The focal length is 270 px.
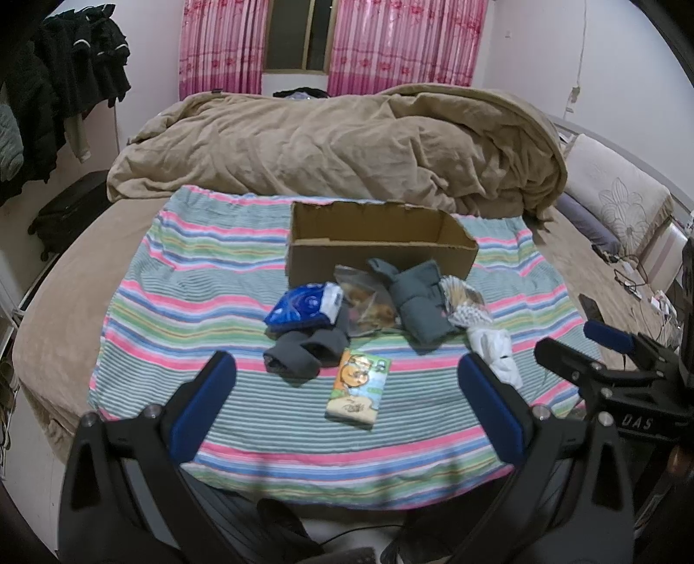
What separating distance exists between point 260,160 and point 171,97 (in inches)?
104.64

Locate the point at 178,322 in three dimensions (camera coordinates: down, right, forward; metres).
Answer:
(0.052, -0.209, 0.285)

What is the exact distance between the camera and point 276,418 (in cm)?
21.4

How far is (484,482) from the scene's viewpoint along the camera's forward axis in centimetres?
21.3

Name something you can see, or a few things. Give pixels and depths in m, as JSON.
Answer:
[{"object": "striped cloth", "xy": [195, 278], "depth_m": 0.320}, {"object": "white sock roll", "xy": [497, 349], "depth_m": 0.263}, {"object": "tan duvet", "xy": [339, 142], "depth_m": 0.513}, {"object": "cartoon tissue pack", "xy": [356, 384], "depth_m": 0.222}, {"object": "snack bag", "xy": [368, 306], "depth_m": 0.286}, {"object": "dark grey sock roll", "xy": [301, 351], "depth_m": 0.230}]

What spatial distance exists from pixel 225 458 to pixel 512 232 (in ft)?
2.200

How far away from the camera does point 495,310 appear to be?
355 mm

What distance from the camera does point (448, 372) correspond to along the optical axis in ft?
0.883

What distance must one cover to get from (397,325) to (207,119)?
673mm

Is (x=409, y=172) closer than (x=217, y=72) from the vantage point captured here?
Yes

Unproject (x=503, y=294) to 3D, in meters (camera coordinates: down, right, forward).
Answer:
(0.022, 0.258, 0.377)

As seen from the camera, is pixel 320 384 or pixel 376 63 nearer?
pixel 320 384

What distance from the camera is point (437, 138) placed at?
1.661 ft

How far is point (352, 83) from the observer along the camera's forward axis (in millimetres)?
2148

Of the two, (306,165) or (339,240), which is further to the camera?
(306,165)

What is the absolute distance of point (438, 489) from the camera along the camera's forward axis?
0.208 metres

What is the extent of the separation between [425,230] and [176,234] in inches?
16.66

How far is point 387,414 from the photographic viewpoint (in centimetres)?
23.5
